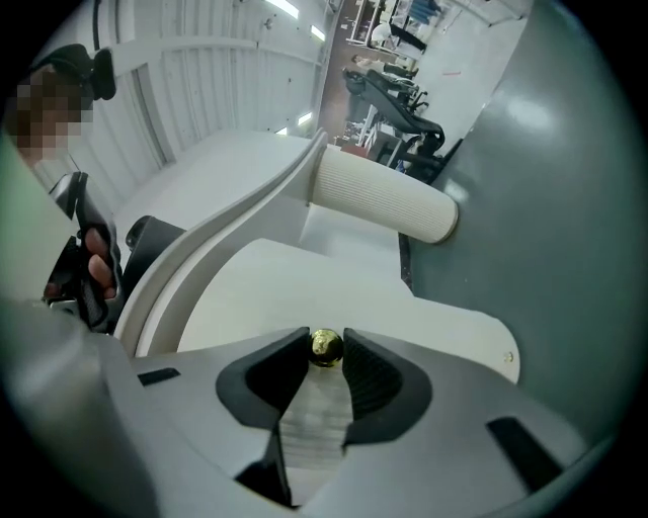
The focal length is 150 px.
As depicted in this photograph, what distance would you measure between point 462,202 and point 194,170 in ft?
6.512

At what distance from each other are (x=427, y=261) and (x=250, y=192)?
881mm

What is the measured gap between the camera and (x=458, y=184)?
2.014 ft

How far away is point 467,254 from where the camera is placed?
50.3 cm

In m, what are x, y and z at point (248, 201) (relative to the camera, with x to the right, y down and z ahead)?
(-0.128, -0.087, 0.224)

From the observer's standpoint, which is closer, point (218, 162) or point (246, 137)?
point (218, 162)

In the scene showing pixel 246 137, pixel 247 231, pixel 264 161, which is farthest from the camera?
pixel 246 137

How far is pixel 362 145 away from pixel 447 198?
3.284m

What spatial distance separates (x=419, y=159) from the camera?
777 mm

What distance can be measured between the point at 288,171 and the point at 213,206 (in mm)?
846

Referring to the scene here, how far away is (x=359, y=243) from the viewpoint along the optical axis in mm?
940

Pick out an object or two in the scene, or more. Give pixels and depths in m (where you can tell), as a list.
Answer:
- small gold knob (325,346)
- ribbed cream roll (380,203): 0.612 m

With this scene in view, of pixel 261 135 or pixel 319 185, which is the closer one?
pixel 319 185

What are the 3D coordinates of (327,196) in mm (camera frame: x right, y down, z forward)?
(0, -253, 633)

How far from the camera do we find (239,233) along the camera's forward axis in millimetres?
199

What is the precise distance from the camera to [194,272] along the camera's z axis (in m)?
0.128

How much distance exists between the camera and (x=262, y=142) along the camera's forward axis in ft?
4.673

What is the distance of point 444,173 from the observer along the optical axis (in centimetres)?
73.6
